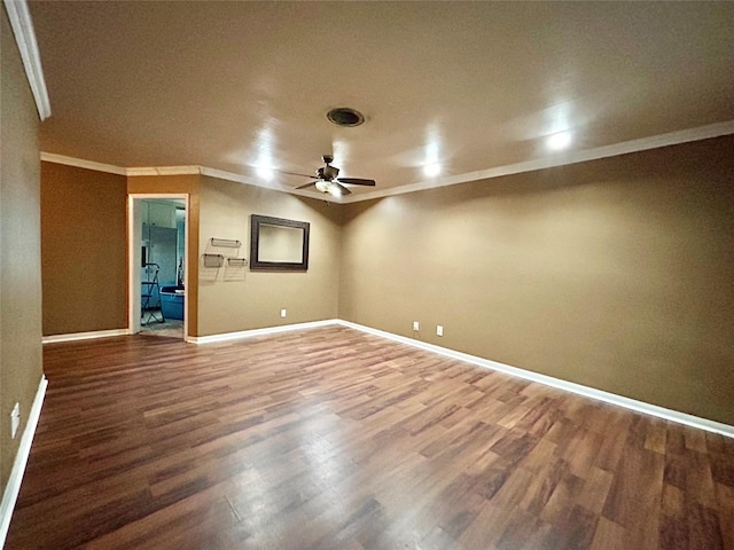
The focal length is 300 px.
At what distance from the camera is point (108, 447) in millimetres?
2031

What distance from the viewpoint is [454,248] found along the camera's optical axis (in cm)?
443

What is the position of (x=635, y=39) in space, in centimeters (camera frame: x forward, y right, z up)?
(162, 143, 125)

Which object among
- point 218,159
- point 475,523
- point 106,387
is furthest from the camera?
point 218,159

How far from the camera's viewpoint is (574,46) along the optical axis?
1.69m

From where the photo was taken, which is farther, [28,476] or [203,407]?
[203,407]

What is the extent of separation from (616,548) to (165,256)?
29.7 ft

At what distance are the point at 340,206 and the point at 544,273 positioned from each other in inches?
156

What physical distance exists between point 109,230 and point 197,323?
77.0 inches

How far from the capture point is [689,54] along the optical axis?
1.72 metres

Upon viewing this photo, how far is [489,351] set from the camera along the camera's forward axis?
13.3 ft

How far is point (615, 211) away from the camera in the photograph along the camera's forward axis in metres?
3.09

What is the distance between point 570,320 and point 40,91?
17.1ft

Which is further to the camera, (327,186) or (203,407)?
(327,186)

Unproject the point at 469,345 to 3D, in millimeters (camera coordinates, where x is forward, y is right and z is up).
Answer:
(4234, 1428, -981)

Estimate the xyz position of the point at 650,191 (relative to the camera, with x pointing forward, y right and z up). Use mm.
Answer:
(2898, 2703, 792)

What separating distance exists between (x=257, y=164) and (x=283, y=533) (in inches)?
158

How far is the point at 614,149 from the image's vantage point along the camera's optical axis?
307cm

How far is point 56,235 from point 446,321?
5592 mm

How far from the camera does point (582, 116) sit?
98.2 inches

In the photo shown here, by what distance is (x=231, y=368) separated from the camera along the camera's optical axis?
358cm

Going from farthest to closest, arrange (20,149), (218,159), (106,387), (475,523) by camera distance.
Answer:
(218,159) > (106,387) > (20,149) > (475,523)

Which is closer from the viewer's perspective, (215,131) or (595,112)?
(595,112)
